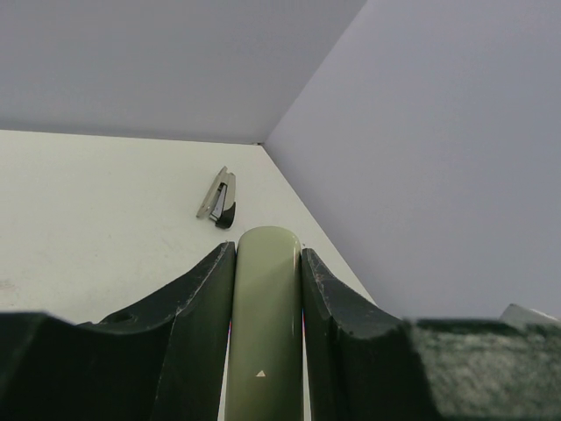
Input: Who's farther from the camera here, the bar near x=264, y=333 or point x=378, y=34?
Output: point x=378, y=34
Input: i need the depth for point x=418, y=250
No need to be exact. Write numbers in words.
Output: seven hundred thirty-two millimetres
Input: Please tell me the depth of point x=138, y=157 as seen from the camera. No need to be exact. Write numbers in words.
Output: six hundred thirty-six millimetres
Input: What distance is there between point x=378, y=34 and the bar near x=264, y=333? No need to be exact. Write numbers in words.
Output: seven hundred seventy-five millimetres
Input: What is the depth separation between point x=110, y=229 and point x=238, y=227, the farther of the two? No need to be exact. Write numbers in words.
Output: one hundred sixty-five millimetres
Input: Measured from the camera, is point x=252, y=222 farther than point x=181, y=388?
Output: yes
